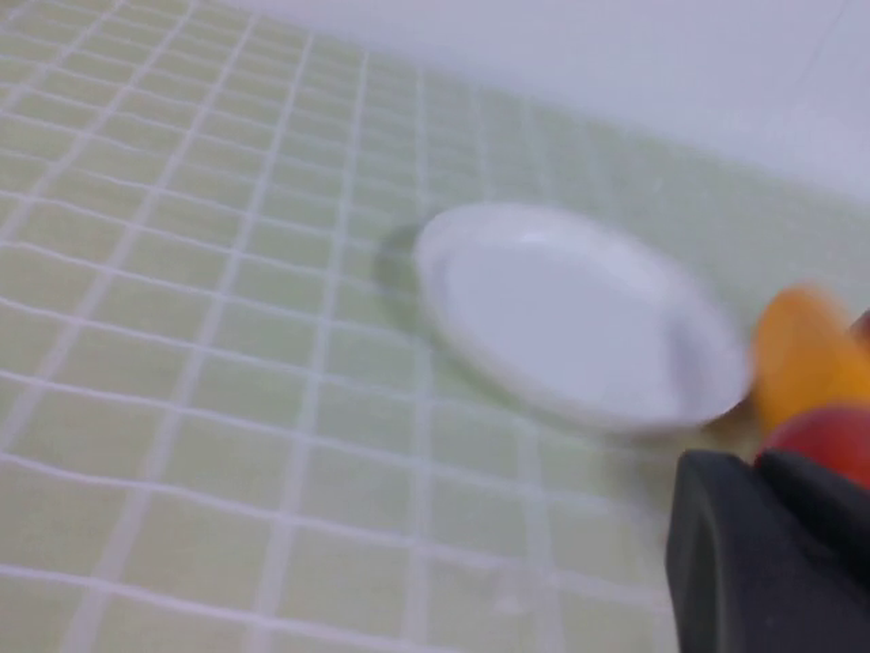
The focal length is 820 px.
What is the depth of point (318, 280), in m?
0.407
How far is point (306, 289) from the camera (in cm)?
39.8
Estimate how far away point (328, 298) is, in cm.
39.6
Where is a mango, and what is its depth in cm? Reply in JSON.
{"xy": [802, 359], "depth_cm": 39.4}
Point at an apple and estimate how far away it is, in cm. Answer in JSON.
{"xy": [829, 436], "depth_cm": 31.9}
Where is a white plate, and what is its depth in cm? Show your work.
Pixel: (571, 313)
Endpoints: (416, 242), (742, 396)
Size in pixels = √((742 − 416)² + (396 − 242)²) = 361 px
Real size ≈ 18.0 cm
Distance from the camera = focal length × real size / size in pixels = 820 × 18.0 / 361 = 40.9 cm
